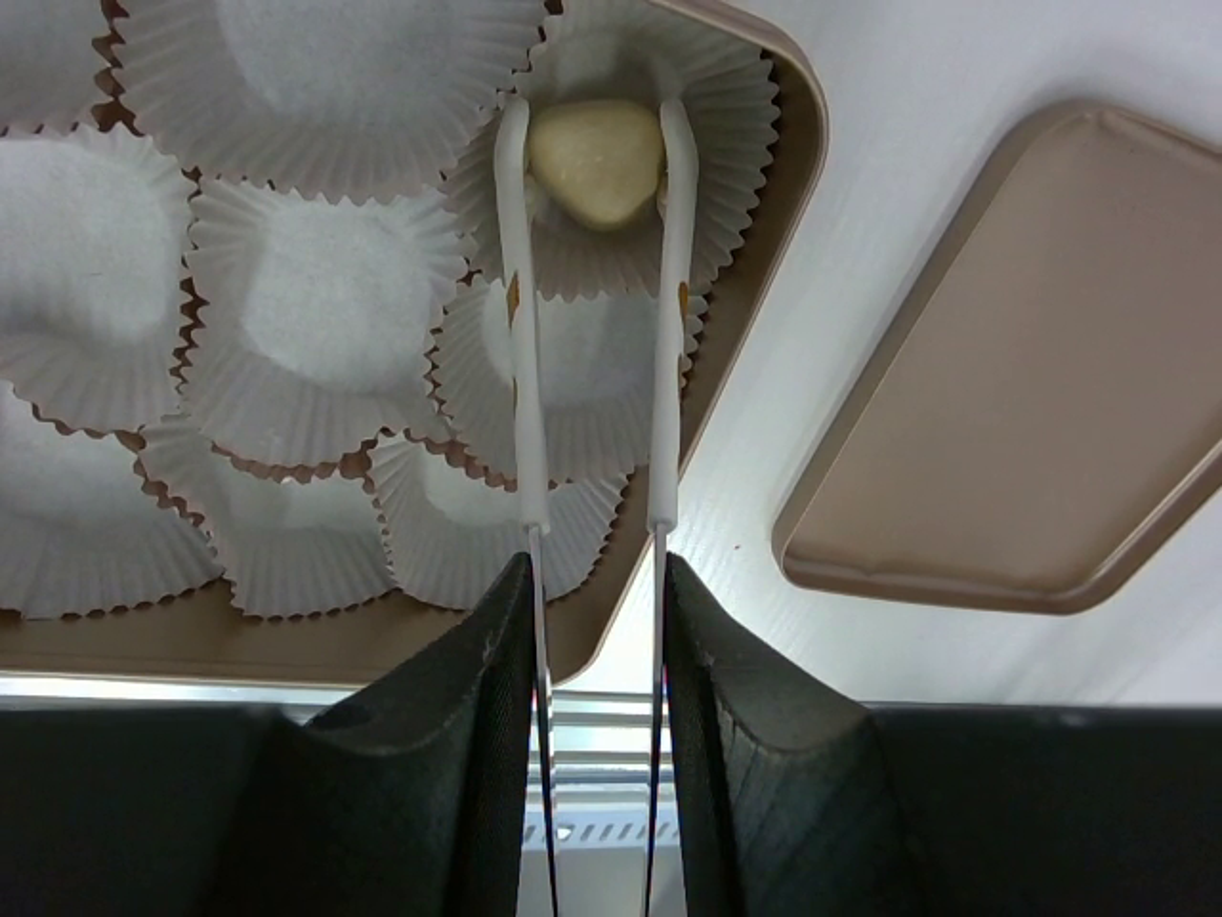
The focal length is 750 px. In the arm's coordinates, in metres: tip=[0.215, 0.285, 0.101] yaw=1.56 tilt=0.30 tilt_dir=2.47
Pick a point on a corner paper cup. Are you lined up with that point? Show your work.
Corner paper cup: at (451, 526)
Spot straight below the gripper: (544, 357)
Offset right in the image ≈ -0.034 m
Offset up in the image ≈ -0.056 m
Image right, in the arm's axes = (cos(yaw), sin(yaw)) = (cos(1.56), sin(1.56)) = (0.011, 1.000)
Image up, in the arm's axes = (-sin(yaw), cos(yaw)) = (-1.000, 0.011)
Move = offset right · image right + offset up · image up = -0.034 · (0.011, 1.000) + (-0.056) · (-1.000, 0.011) = (0.056, -0.035) m
Goal = tip + move = (0.215, 0.285) + (0.056, -0.035) = (0.271, 0.250) m
Length of the move = √(0.056² + (-0.035)²) = 0.066 m
Lined up (within 0.02 m)? 0.066 ≥ 0.02, so no
